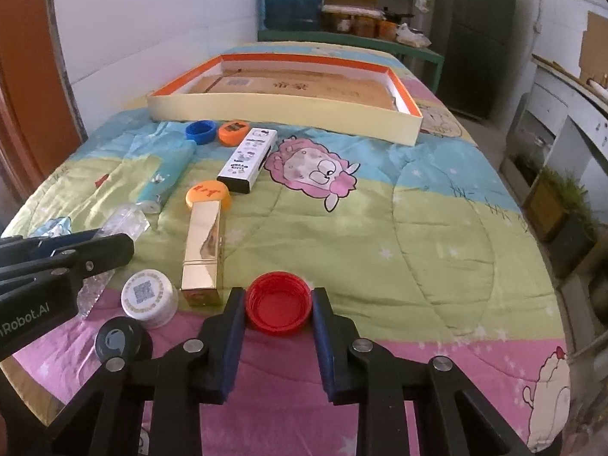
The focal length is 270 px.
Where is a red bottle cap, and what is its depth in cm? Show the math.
Location: (279, 299)
Edges: (279, 271), (279, 335)
Size in the image = 335 − 271 = 64 px
Actual size ≈ 2.9 cm
Depth = focal length × actual size ÷ size in the image = 270 × 2.9 ÷ 64 = 12.2 cm
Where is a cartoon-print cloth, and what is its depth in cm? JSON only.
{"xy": [417, 243], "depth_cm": 15.2}
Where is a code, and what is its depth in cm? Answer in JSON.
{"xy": [143, 291], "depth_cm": 11.7}
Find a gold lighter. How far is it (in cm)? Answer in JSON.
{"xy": [200, 284], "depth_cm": 11.7}
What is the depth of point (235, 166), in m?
0.188
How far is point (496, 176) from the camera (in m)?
0.211
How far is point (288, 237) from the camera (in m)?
0.156
